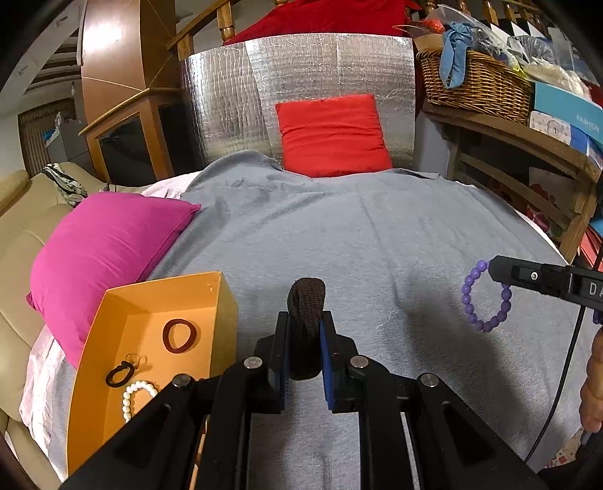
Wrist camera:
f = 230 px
Query: what is distance of point [200, 159] to the camera
Result: 93.9 centimetres
Query: Work out how far point [340, 98] is from the camera's viewpoint.
Result: 76.1 centimetres
Query: Looking at this photo, what's the depth of point [328, 250]?
Result: 36.7 centimetres
Query: What's nearer the camera in this picture, point [425, 388] or point [185, 214]?
Result: Point [425, 388]
Query: What is the depth value of point [185, 185]?
Result: 56.7 centimetres
Query: How far off is point [185, 185] from point [425, 388]?
Result: 67.4 centimetres
Query: How far off is point [429, 95] from whoever took this picture?
Result: 59.9 centimetres
